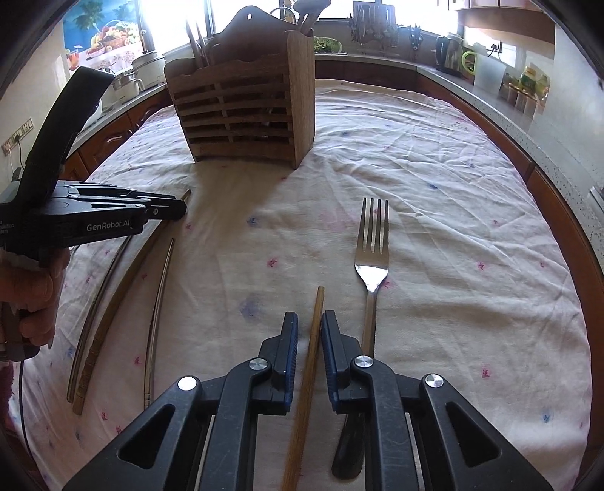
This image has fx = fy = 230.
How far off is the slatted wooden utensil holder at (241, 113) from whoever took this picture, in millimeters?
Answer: The depth is 184mm.
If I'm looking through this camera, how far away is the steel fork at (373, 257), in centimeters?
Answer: It's roughly 15.0cm from the lens.
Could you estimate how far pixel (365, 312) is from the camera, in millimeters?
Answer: About 129mm.
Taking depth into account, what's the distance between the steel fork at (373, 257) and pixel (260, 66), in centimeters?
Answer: It's about 17.9cm.
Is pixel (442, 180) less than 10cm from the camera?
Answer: Nope.
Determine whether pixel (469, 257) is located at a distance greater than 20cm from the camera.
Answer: Nope.
